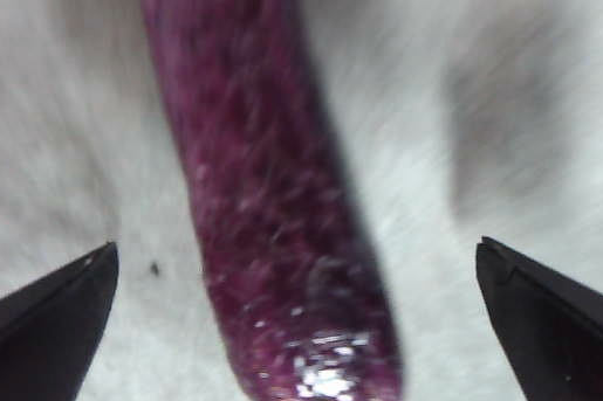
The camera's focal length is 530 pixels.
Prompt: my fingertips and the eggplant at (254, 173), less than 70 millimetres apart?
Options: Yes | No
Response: Yes

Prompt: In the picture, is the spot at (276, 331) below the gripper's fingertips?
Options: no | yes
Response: yes

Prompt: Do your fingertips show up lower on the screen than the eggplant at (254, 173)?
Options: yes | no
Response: yes

